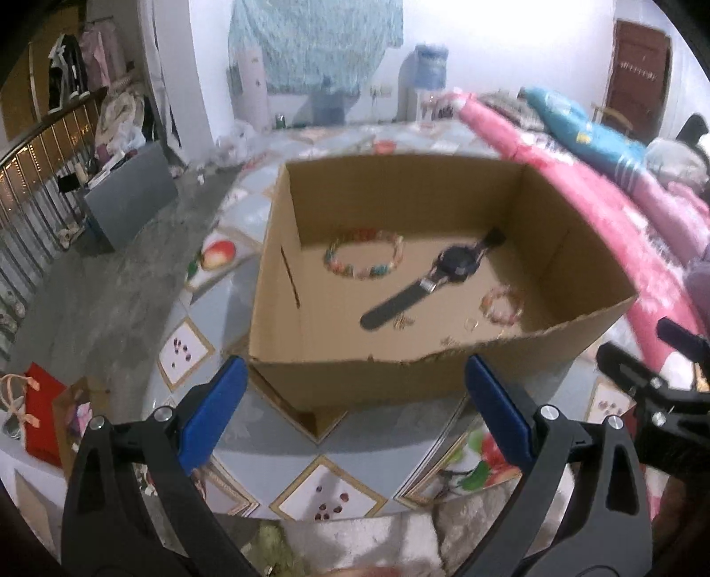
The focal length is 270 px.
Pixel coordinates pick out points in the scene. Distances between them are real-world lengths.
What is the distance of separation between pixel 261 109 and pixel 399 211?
6.709 feet

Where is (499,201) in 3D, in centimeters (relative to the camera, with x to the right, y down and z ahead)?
(18.7, -10.7, 31.1)

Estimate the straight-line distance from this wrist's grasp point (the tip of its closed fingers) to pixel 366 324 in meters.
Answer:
0.130

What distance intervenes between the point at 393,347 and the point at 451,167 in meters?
0.206

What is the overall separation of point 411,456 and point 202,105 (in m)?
2.024

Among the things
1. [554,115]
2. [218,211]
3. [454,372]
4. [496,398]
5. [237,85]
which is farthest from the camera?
[237,85]

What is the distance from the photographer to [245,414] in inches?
8.04

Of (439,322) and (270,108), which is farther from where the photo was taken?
(270,108)

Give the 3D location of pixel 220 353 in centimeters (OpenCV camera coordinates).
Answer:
(-13.6, 7.1, 24.2)

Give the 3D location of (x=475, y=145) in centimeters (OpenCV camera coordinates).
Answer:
(27.5, -31.8, 53.2)

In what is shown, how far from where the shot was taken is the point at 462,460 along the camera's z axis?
176 millimetres

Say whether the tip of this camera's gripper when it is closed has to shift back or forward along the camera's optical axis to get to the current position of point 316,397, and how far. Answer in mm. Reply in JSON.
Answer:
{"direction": "forward", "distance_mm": 44}

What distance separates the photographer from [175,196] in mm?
1365

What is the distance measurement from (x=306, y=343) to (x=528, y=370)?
20.8 centimetres

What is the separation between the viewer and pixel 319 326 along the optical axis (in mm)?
262

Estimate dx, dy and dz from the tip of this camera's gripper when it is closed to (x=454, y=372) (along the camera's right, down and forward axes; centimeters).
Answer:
(6.2, 2.2, 2.8)

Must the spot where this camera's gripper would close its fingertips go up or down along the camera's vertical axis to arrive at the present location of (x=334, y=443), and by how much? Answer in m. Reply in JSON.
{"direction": "down", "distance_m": 0.094}

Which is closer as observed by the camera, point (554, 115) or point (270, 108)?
point (554, 115)

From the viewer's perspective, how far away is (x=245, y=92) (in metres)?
1.574

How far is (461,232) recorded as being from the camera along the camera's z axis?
1.125 feet

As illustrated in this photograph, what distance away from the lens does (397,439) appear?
192mm

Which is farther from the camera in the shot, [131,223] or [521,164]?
[131,223]

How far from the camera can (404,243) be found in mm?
332

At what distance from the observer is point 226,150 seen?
1.481m

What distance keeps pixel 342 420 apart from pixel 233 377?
13.9 centimetres

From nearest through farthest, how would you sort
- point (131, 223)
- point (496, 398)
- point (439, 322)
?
point (496, 398), point (439, 322), point (131, 223)

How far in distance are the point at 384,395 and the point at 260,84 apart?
2224 mm
